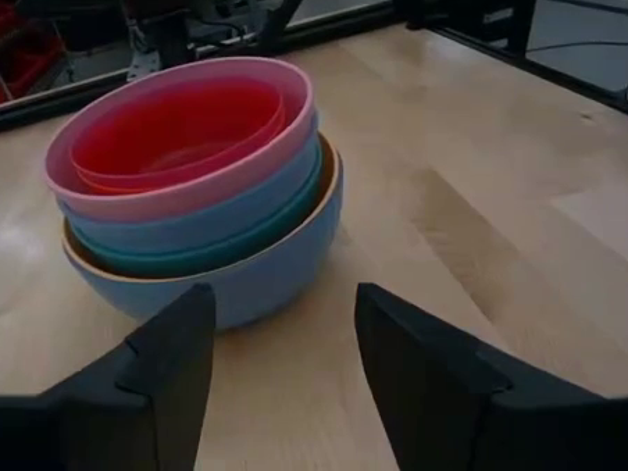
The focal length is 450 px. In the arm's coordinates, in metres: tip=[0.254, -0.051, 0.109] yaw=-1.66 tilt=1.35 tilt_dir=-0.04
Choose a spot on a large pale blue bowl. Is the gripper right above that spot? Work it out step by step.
Large pale blue bowl: at (261, 279)
Where the gripper would land: below the picture
Offset right in the picture ~ -0.017 m
Offset up in the picture ~ 0.079 m
Picture right, in the arm's axes = (cos(yaw), sin(yaw)) = (cos(-1.66), sin(-1.66)) = (-0.089, -0.996)
Picture up, in the arm's axes = (-sin(yaw), cos(yaw)) = (0.996, -0.089)
Move = offset right * picture right + offset up * picture up = -0.017 * (-0.089, -0.996) + 0.079 * (0.996, -0.089) = (0.080, 0.010) m
New position = tip + move = (0.254, -0.051) + (0.080, 0.010) = (0.334, -0.041) m
Distance to move = sqrt(0.080**2 + 0.010**2) = 0.081 m
Lined up (within 0.02 m)? 0.081 >= 0.02, so no
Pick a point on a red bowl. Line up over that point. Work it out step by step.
Red bowl: at (185, 131)
Where the gripper would land: below the picture
Offset right in the picture ~ -0.061 m
Offset up in the picture ~ 0.210 m
Picture right, in the arm's axes = (cos(yaw), sin(yaw)) = (cos(-1.66), sin(-1.66)) = (-0.089, -0.996)
Picture up, in the arm's axes = (-sin(yaw), cos(yaw)) = (0.996, -0.089)
Move = offset right * picture right + offset up * picture up = -0.061 * (-0.089, -0.996) + 0.210 * (0.996, -0.089) = (0.215, 0.042) m
New position = tip + move = (0.254, -0.051) + (0.215, 0.042) = (0.469, -0.009) m
Distance to move = sqrt(0.215**2 + 0.042**2) = 0.219 m
Lined up before the move (within 0.02 m)? 0.219 >= 0.02, so no
